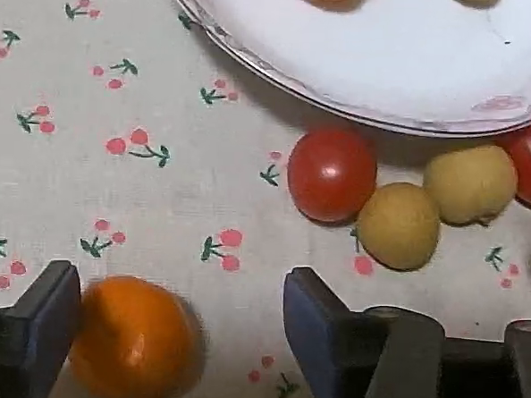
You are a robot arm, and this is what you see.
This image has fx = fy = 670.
Which direction, right or left, would a camera pan that heads away from the floral white plate at (405, 59)?
Answer: left
For the quickest grab of the floral white plate at (405, 59), should the gripper parked at the left or right edge of the picture be used?
Answer: right
